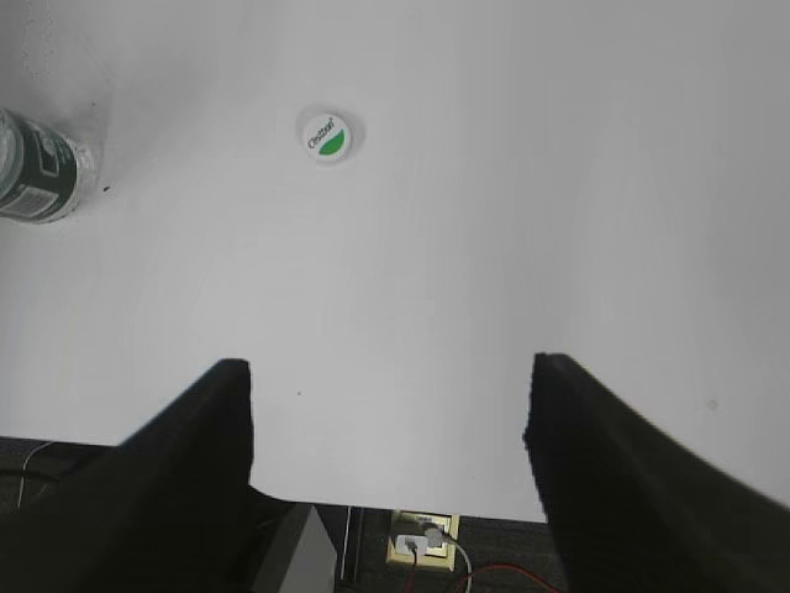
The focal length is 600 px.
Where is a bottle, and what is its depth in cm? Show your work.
Location: (47, 169)
Opposite edges: (48, 127), (48, 221)
Span in pixels = 221 - 127 = 94 px
Real span ≈ 5.5 cm
Depth = focal length · real span / span in pixels = 600 · 5.5 / 94 = 35.1 cm
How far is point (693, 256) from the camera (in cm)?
38.8
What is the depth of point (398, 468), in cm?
38.5
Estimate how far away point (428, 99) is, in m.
0.387
